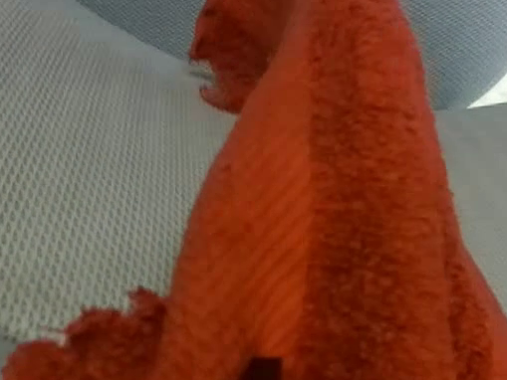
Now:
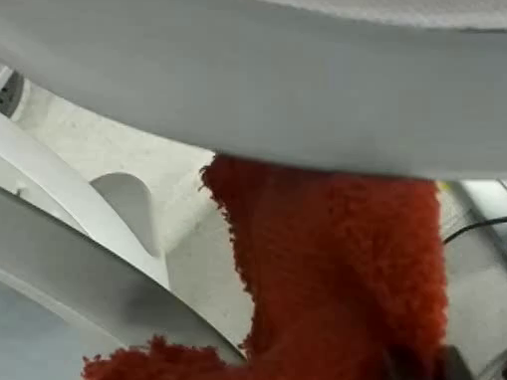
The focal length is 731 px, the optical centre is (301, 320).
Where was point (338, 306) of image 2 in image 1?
moved
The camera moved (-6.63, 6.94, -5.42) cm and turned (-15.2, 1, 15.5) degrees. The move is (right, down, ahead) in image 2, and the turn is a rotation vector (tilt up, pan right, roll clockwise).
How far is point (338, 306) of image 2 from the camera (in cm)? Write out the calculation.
Same point in image 1: it moved, so can't triangulate
Depth by eye ~ 17.7 cm
